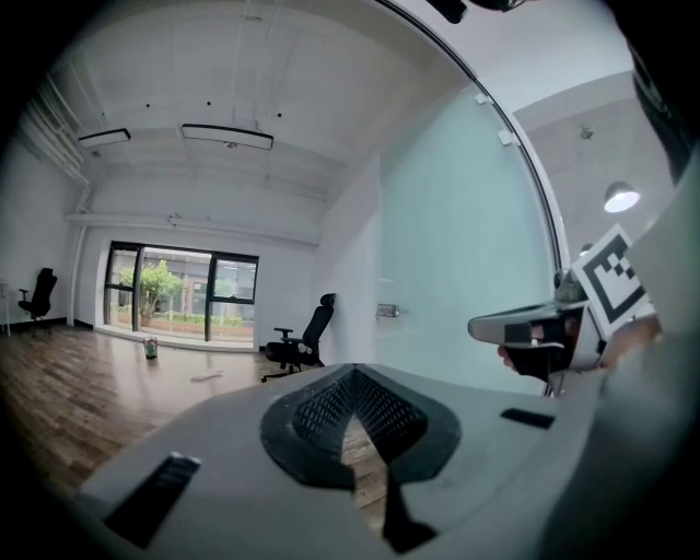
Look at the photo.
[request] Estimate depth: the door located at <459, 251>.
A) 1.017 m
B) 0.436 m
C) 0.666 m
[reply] C) 0.666 m
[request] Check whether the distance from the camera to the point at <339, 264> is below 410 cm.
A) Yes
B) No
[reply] A) Yes
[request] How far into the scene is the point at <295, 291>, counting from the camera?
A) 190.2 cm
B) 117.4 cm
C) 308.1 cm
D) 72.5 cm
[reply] C) 308.1 cm
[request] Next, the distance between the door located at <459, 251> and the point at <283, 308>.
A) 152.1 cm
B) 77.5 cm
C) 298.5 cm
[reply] C) 298.5 cm
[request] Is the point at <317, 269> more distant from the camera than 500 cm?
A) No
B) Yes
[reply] A) No
